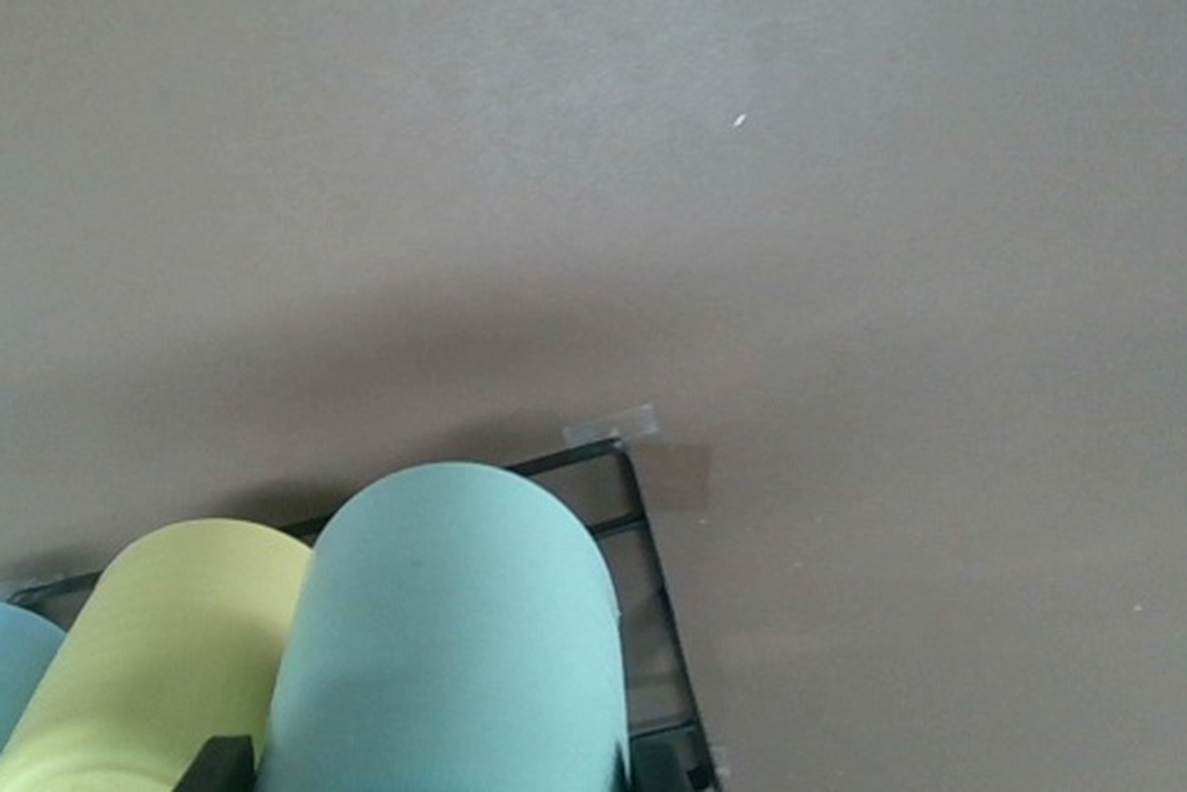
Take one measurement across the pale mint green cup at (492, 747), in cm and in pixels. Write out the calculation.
True size ≈ 5.6 cm
Endpoints: (269, 747), (623, 747)
Size in pixels = 623 − 269 = 354 px
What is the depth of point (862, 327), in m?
0.31
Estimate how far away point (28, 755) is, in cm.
18.2
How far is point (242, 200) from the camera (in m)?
0.30
